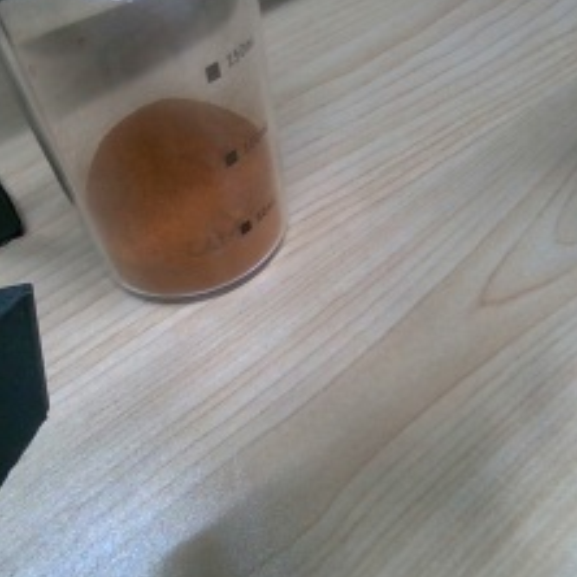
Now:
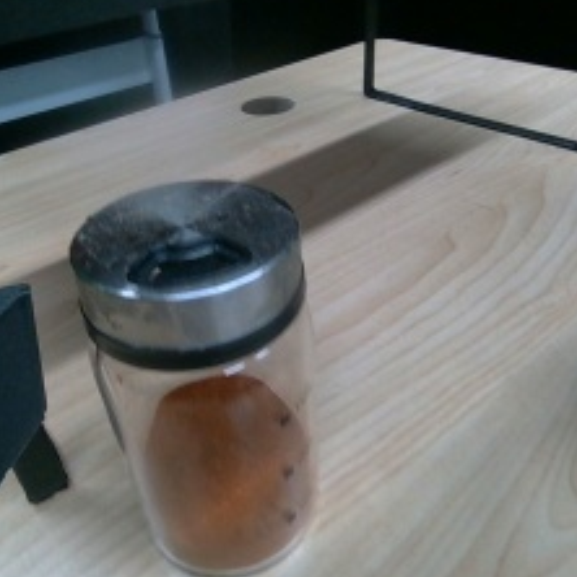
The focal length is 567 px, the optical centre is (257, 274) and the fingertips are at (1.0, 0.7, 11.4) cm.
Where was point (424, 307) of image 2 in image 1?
[433, 50]
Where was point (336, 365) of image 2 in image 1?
[323, 110]
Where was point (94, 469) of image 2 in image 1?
[51, 218]
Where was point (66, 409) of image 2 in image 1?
[24, 177]
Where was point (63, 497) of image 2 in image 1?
[18, 243]
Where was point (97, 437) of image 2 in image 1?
[54, 193]
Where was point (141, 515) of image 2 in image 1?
[95, 251]
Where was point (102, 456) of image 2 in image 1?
[59, 207]
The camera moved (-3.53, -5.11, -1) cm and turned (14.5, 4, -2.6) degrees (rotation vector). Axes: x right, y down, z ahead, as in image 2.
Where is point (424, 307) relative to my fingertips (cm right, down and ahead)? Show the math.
Same point in image 1: (433, 50)
Lens distortion: small
With the camera's turn undone = (433, 50) rotated by (-14.5, -4, 2.6) degrees = (387, 213)
Disparity in y = 213 - 307 = -94 px
Pixels from centre = 213 - 274 = -61 px
Depth = (focal length * move down - pixels from centre * move ahead) / disparity = (567 * (-5.11) - (-61) * (-1)) / (-94) = (-2897.37 - 61) / (-94) = -2958.37 / (-94) = 31.5 cm
Right of the camera = (x - centre x) * depth / focal length = (424 - 257) * 31.5 / 567 = 9.3 cm
Down from the camera = (y - centre y) * depth / focal length = (307 - 274) * 31.5 / 567 = 1.8 cm
Offset = (right, down, depth) - fingertips = (9.3, 1.8, 31.5) - (1.0, 0.7, 11.4) = (8.3, 1.1, 20.1) cm
Between the fingers? no
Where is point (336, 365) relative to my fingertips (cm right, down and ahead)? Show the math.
Same point in image 1: (323, 110)
Lens distortion: small
With the camera's turn undone = (323, 110) rotated by (-14.5, -4, 2.6) degrees = (285, 260)
Disparity in y = 260 - 365 = -105 px
Pixels from centre = 260 - 274 = -14 px
Depth = (focal length * move down - pixels from centre * move ahead) / disparity = (567 * (-5.11) - (-14) * (-1)) / (-105) = (-2897.37 - 14) / (-105) = -2911.37 / (-105) = 27.7 cm
Right of the camera = (x - centre x) * depth / focal length = (336 - 257) * 27.7 / 567 = 3.9 cm
Down from the camera = (y - centre y) * depth / focal length = (365 - 274) * 27.7 / 567 = 4.4 cm
Offset = (right, down, depth) - fingertips = (3.9, 4.4, 27.7) - (1.0, 0.7, 11.4) = (2.9, 3.7, 16.3) cm
Between the fingers? no
